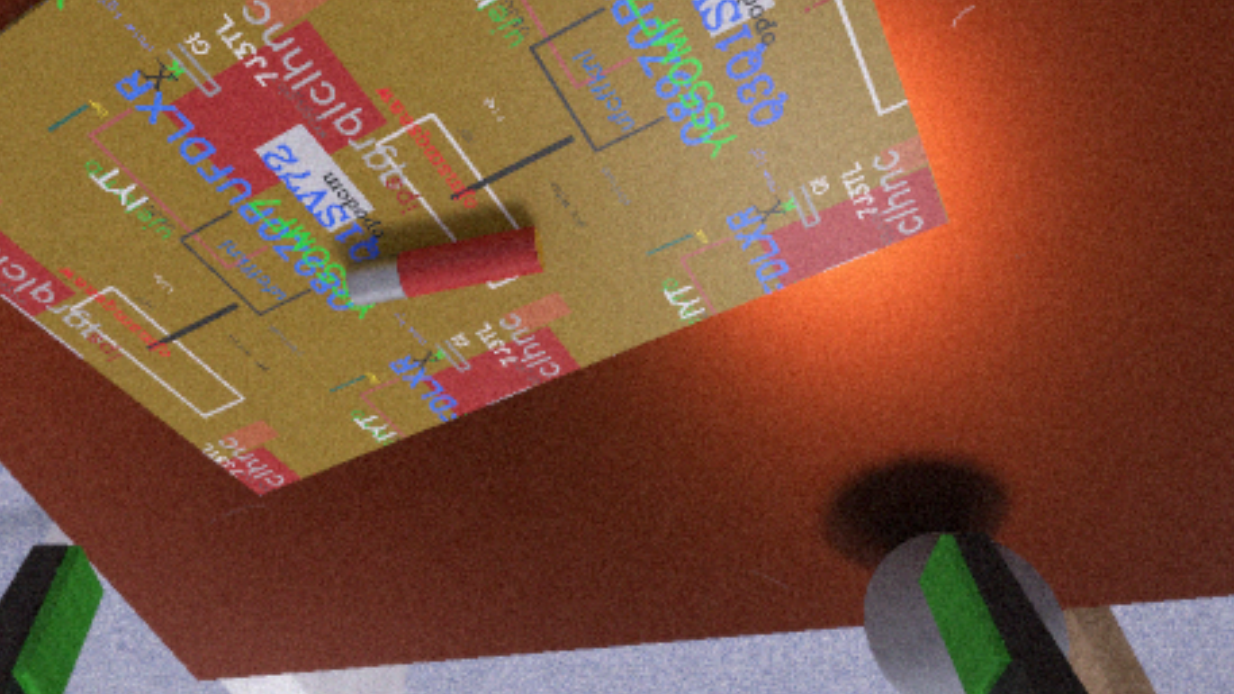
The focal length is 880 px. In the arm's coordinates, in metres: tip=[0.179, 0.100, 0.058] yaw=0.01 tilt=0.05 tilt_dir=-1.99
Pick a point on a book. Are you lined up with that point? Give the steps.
Book: at (441, 74)
Where the gripper would land: (518, 115)
Gap right in the picture ≈ -0.015 m
Gap up in the picture ≈ 0.009 m
Picture right, in the arm's axes = (cos(yaw), sin(yaw)) = (cos(0.01), sin(0.01)) = (1.000, 0.010)
Picture up, in the arm's axes = (-sin(yaw), cos(yaw)) = (-0.010, 1.000)
Move = gap right · picture right + gap up · picture up = -0.015 · (1.000, 0.010) + 0.009 · (-0.010, 1.000) = (-0.015, 0.009) m
Goal = tip + move = (0.179, 0.100) + (-0.015, 0.009) = (0.164, 0.109) m
Length of the move = √((-0.015)² + 0.009²) = 0.017 m
Lined up (within 0.02 m)? 0.017 < 0.02, so yes
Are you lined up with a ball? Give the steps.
Ball: at (919, 641)
Where the gripper would land: (518, 115)
Gap right in the picture ≈ 0.116 m
Gap up in the picture ≈ -0.155 m
Picture right, in the arm's axes = (cos(yaw), sin(yaw)) = (cos(0.01), sin(0.01)) = (1.000, 0.010)
Picture up, in the arm's axes = (-sin(yaw), cos(yaw)) = (-0.010, 1.000)
Move = gap right · picture right + gap up · picture up = 0.116 · (1.000, 0.010) + (-0.155) · (-0.010, 1.000) = (0.118, -0.154) m
Goal = tip + move = (0.179, 0.100) + (0.118, -0.154) = (0.297, -0.054) m
Length of the move = √(0.118² + (-0.154)²) = 0.194 m
Lined up (within 0.02 m)? 0.194 ≥ 0.02, so no
